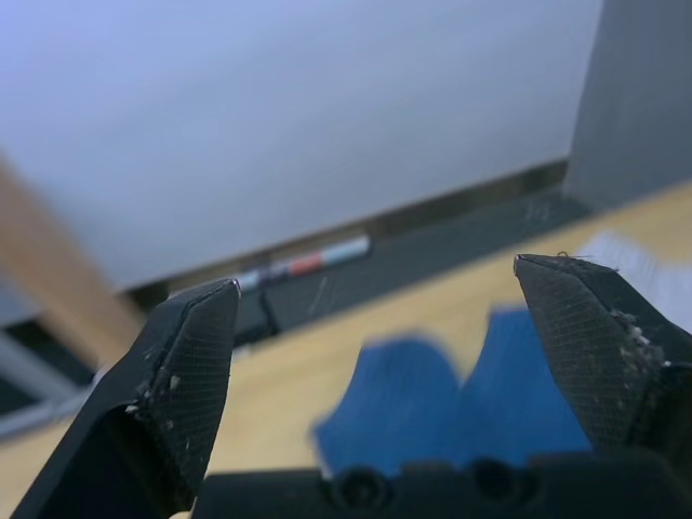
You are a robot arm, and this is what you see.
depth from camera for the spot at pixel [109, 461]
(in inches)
2.4 in.
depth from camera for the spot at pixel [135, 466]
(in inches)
2.5 in.
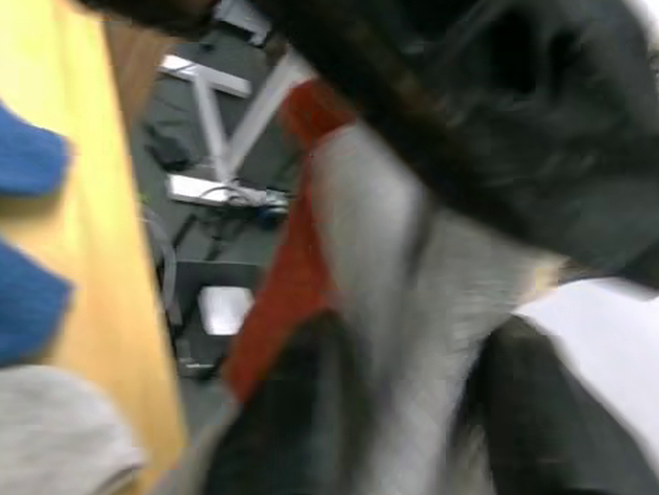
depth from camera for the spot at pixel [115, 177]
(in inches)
13.8 in.
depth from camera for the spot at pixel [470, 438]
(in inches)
3.1 in.
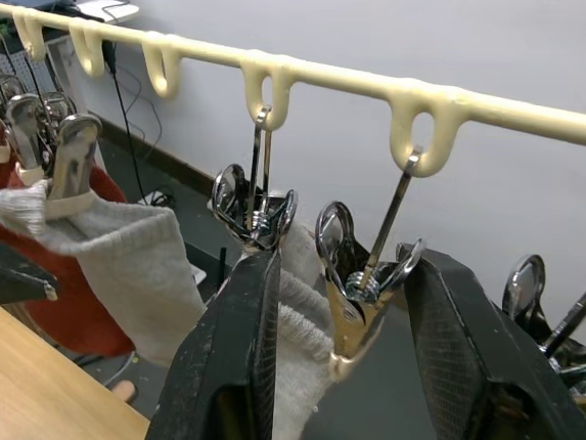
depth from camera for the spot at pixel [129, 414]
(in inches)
11.6 in.
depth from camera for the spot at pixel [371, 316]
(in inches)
4.3 in.
